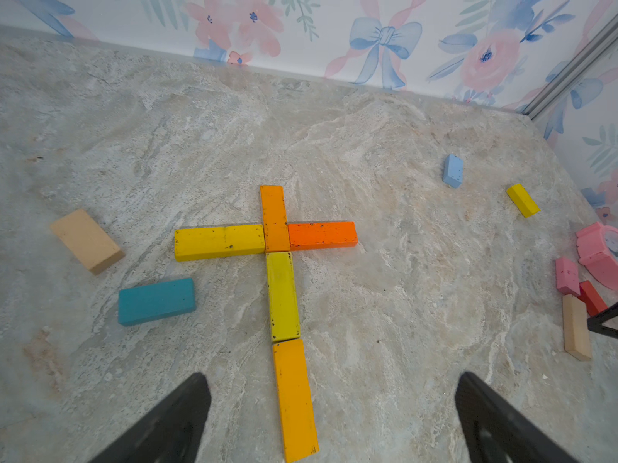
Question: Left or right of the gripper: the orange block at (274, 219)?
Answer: My answer: left.

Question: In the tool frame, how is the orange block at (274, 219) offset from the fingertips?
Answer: In the tool frame, the offset from the fingertips to the orange block at (274, 219) is 0.072 m left, 0.037 m down and 0.223 m forward.

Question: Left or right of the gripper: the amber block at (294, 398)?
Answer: My answer: left.

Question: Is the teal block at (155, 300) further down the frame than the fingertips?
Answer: No.

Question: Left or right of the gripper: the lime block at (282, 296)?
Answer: My answer: left.

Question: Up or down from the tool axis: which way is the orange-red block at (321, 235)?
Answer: The gripper should go down.

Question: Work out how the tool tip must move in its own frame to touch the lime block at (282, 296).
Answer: In the end effector's own frame, reaching the lime block at (282, 296) takes a move of 0.055 m left, 0.091 m down and 0.155 m forward.

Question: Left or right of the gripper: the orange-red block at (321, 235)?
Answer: My answer: left.

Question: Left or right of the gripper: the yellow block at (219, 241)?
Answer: My answer: left.

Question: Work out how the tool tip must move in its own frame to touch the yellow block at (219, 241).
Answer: Move 0.124 m left, 0.044 m down and 0.184 m forward.

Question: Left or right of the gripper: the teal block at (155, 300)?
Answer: My answer: left.

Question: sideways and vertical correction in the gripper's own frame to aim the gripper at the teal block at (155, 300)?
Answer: The in-plane displacement from the gripper axis to the teal block at (155, 300) amounts to 0.164 m left and 0.070 m down.

